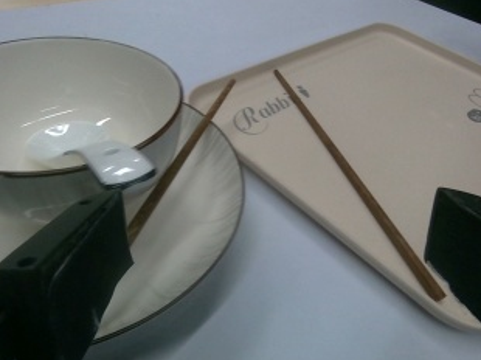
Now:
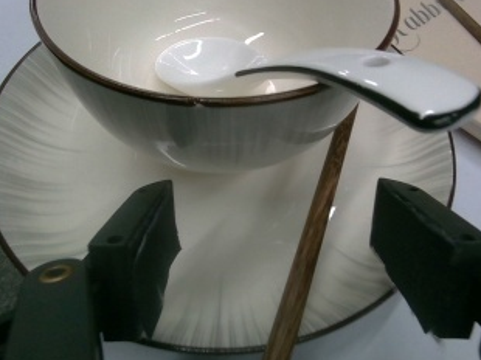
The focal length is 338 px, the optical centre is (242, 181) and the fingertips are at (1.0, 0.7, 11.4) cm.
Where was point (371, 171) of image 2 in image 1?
[195, 226]
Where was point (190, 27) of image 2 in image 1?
[55, 115]
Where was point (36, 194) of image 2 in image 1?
out of view
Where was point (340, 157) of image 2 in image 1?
[146, 214]
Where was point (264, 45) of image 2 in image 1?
[111, 126]
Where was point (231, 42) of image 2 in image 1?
[90, 124]
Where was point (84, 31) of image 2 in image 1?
out of view
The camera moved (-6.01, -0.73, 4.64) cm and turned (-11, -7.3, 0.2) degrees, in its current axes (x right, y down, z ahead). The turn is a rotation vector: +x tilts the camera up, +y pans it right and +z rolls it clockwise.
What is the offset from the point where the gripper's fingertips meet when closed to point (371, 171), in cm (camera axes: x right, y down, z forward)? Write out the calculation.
Same point in image 1: (195, 226)
Lens distortion: small
With the camera's turn undone = (195, 226) rotated by (11, 7.3, -0.2) degrees = (239, 161)
Disparity in x = 239 - 371 = -132 px
Pixels from centre = 239 - 242 = -3 px
Depth = (focal length * move right - pixels from centre * move ahead) / disparity = (338 * (-6.01) - (-3) * 4.64) / (-132) = (-2031.38 - (-13.92)) / (-132) = -2017.46 / (-132) = 15.3 cm
Right of the camera = (x - centre x) * depth / focal length = (371 - 242) * 15.3 / 338 = 5.8 cm
Down from the camera = (y - centre y) * depth / focal length = (171 - 181) * 15.3 / 338 = -0.5 cm
From the fingertips = (right, down, depth) - fingertips = (5.8, -0.5, 15.3) - (1.0, 0.7, 11.4) = (4.8, -1.2, 3.9) cm
Between the fingers? no
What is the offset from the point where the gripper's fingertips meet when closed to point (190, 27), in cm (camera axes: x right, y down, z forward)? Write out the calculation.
Same point in image 1: (55, 115)
Lens distortion: small
With the camera's turn undone = (55, 115) rotated by (11, 7.3, -0.2) degrees = (99, 51)
Disparity in x = 99 - 190 = -91 px
Pixels from centre = 99 - 242 = -143 px
Depth = (focal length * move right - pixels from centre * move ahead) / disparity = (338 * (-6.01) - (-143) * 4.64) / (-91) = (-2031.38 - (-663.52)) / (-91) = -1367.86 / (-91) = 15.0 cm
Right of the camera = (x - centre x) * depth / focal length = (190 - 242) * 15.0 / 338 = -2.3 cm
Down from the camera = (y - centre y) * depth / focal length = (27 - 181) * 15.0 / 338 = -6.8 cm
From the fingertips = (right, down, depth) - fingertips = (-2.3, -6.8, 15.0) - (1.0, 0.7, 11.4) = (-3.3, -7.5, 3.6) cm
Between the fingers? no
